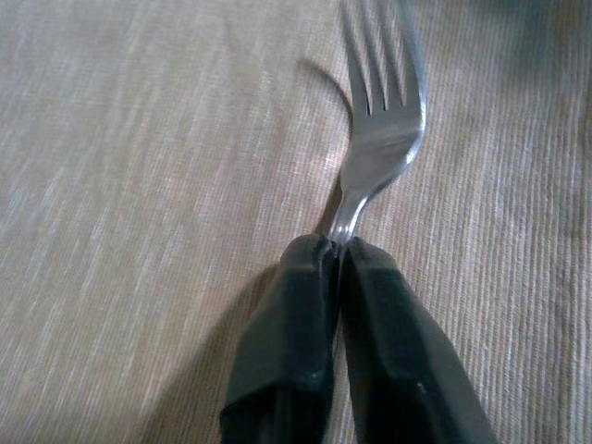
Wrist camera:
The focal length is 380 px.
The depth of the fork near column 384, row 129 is 13 cm.
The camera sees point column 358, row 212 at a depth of 12 cm.
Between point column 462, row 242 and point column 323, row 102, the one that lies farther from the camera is point column 323, row 102.
